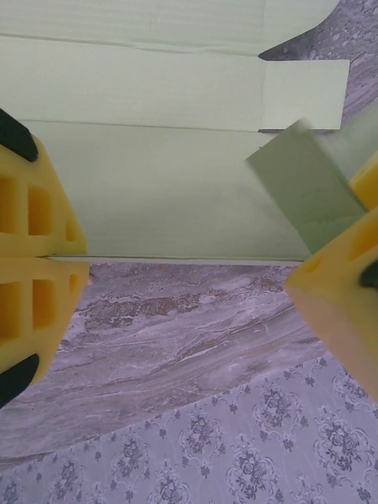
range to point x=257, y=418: 16.6 inches.
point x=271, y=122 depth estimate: 7.1 inches.
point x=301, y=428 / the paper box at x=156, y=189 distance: 15.4 inches.
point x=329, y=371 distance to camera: 16.7 inches.
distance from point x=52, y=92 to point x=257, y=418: 17.3 inches.
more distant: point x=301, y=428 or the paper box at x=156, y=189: Point x=301, y=428.
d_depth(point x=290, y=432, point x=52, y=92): 9.0 inches.
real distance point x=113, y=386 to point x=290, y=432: 9.3 inches.
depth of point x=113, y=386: 15.5 inches.
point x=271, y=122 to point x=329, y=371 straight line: 14.7 inches.
